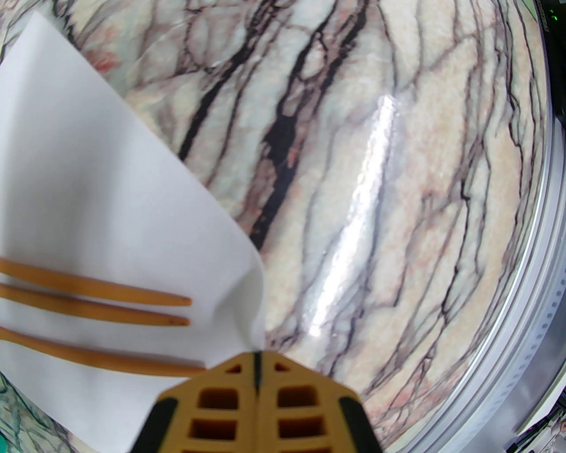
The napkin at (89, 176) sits 99 millimeters from the camera.
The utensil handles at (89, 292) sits 105 millimeters from the camera.
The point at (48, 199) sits 99 millimeters from the camera.
